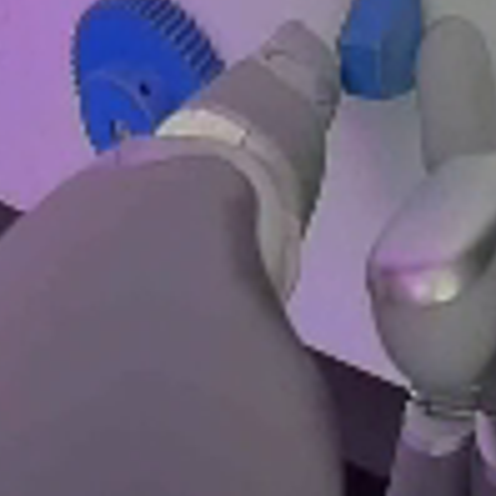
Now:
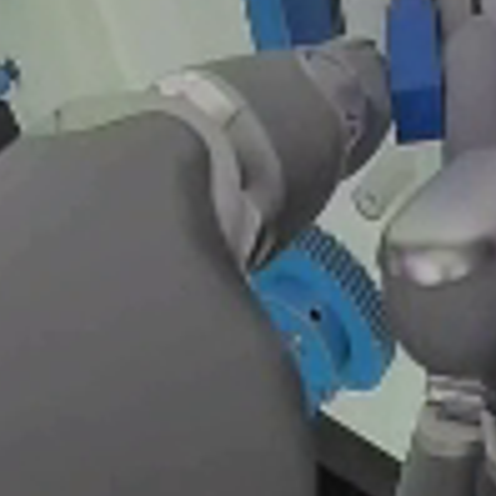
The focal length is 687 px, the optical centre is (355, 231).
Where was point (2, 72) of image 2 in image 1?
out of view
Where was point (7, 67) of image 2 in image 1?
out of view
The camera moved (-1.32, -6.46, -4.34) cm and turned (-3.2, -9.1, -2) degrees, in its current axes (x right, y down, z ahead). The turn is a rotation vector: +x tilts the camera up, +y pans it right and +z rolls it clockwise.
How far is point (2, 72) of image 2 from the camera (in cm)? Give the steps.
Same point in image 1: out of view, so can't triangulate
Depth ≈ 27.8 cm
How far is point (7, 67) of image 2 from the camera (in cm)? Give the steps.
Same point in image 1: out of view, so can't triangulate
Depth ≈ 28.0 cm
